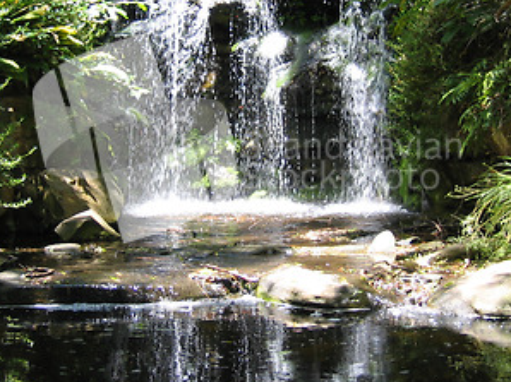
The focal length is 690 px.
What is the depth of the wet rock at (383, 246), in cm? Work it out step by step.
Edges: (387, 229), (387, 262)
True size ≈ 26.0 cm
Apparent size = 262 - 229 = 33 px
Distance from the camera = focal length * true size / apparent size = 690 * 26.0 / 33 = 543.6 cm
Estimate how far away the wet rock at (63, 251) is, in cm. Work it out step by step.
Edges: (43, 251), (84, 249)
True size ≈ 35.4 cm
Apparent size = sqrt((84 - 43)^2 + (251 - 249)^2) = 41 px
Distance from the camera = focal length * true size / apparent size = 690 * 35.4 / 41 = 595.8 cm
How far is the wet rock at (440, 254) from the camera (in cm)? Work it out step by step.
Edges: (417, 261), (468, 252)
True size ≈ 39.0 cm
Apparent size = sqrt((468 - 417)^2 + (261 - 252)^2) = 52 px
Distance from the camera = focal length * true size / apparent size = 690 * 39.0 / 52 = 517.5 cm
